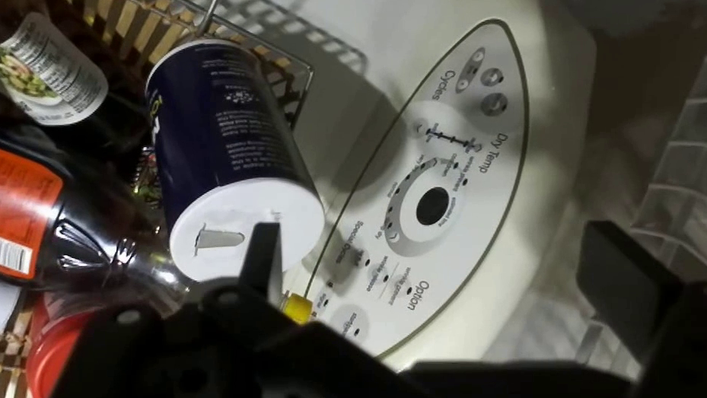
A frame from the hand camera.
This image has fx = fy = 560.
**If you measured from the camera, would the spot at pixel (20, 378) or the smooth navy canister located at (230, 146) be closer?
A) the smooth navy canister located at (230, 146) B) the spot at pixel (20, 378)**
A)

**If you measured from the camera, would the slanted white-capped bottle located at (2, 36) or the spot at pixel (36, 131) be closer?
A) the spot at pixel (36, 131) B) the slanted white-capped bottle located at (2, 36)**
B)

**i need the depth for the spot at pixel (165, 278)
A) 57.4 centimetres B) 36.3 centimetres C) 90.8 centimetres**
B)

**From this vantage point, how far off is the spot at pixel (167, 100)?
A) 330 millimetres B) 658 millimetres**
A)

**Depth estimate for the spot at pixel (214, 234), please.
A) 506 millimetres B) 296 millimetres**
B)

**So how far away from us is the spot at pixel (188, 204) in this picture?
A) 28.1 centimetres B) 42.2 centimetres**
A)

